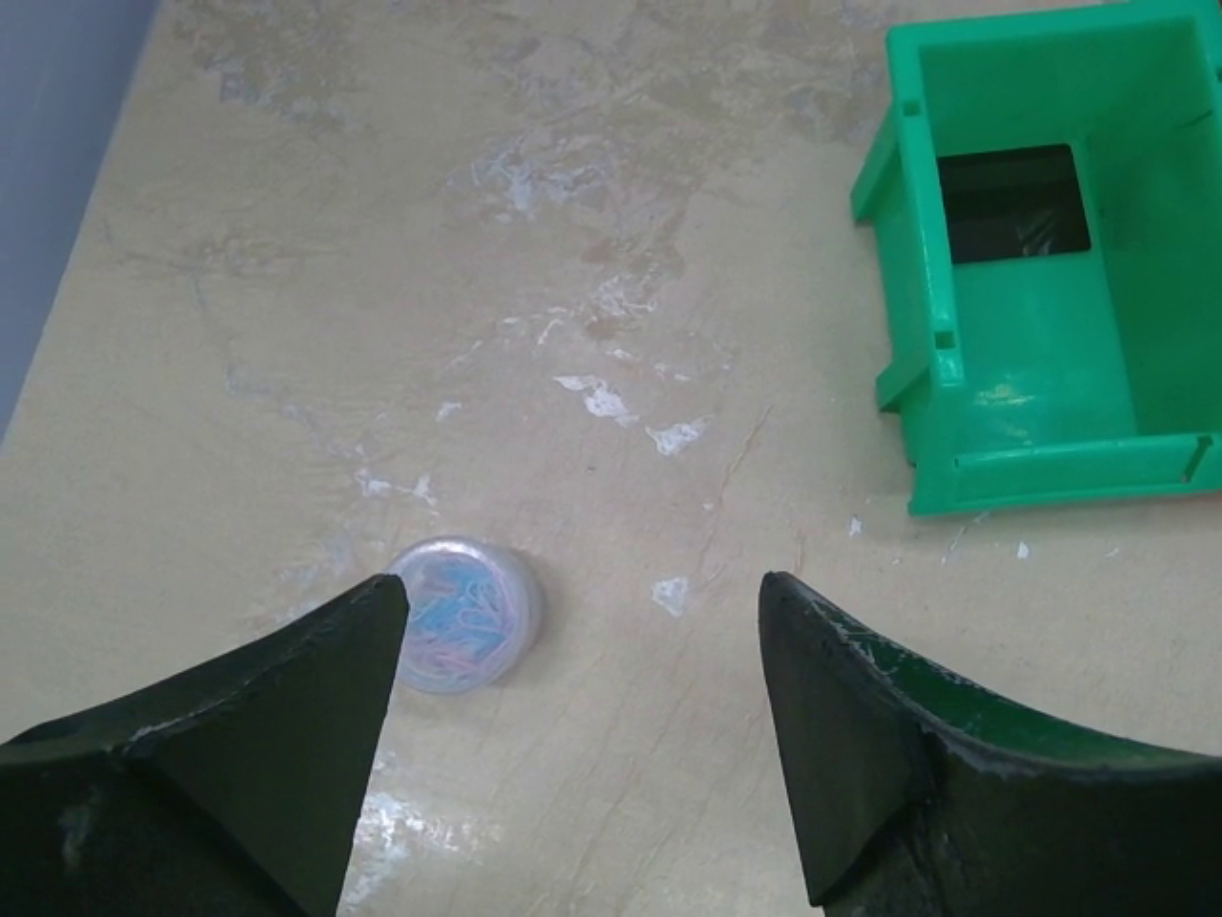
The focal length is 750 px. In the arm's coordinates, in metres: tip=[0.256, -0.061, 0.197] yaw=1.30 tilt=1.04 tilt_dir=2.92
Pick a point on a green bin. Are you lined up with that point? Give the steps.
Green bin: pixel (1037, 190)
Where the gripper would land if it went straight down: (635, 606)
Gap right in the image ≈ 0.187 m
Gap up in the image ≈ 0.186 m
Image right, in the arm's axes = (cos(yaw), sin(yaw)) = (cos(1.30), sin(1.30)) = (0.267, 0.964)
Image up, in the arm's axes = (-sin(yaw), cos(yaw)) = (-0.964, 0.267)
Move = gap right * image right + gap up * image up = 0.187 * (0.267, 0.964) + 0.186 * (-0.964, 0.267) = (-0.129, 0.230) m
New position = tip + move = (0.256, -0.061) + (-0.129, 0.230) = (0.127, 0.169) m
Length of the move = sqrt((-0.129)^2 + 0.230^2) = 0.264 m
Lined up (within 0.02 m)? 0.264 >= 0.02, so no
